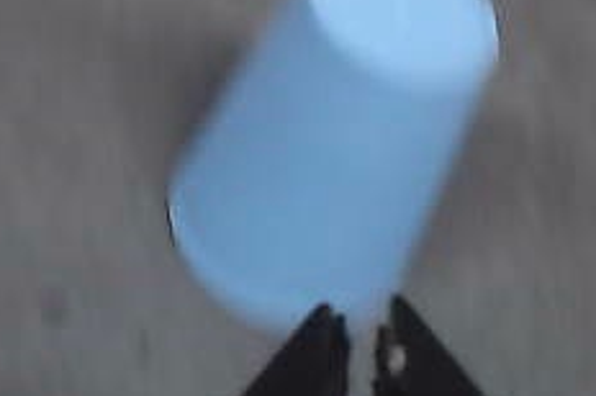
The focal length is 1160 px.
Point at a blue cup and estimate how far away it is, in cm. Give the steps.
Location: (314, 171)
Endpoints: (227, 82), (446, 177)
Size in pixels = √((446 - 227)² + (177 - 82)²) = 239 px
Actual size ≈ 7.3 cm
Distance from the camera = focal length × actual size / size in pixels = 1160 × 7.3 / 239 = 35.4 cm
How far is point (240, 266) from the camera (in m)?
0.359
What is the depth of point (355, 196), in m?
0.335
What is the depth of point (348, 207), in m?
0.337
